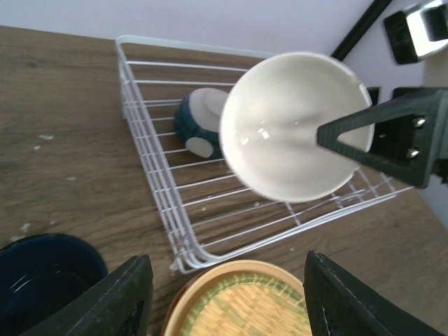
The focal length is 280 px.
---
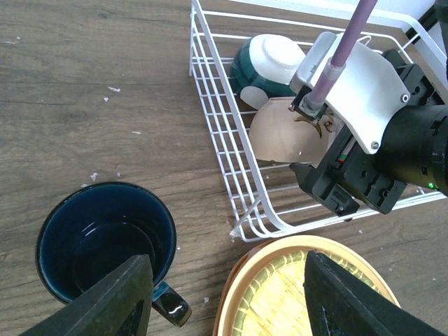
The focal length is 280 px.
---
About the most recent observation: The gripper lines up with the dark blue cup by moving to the left.
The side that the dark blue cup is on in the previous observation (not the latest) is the left.
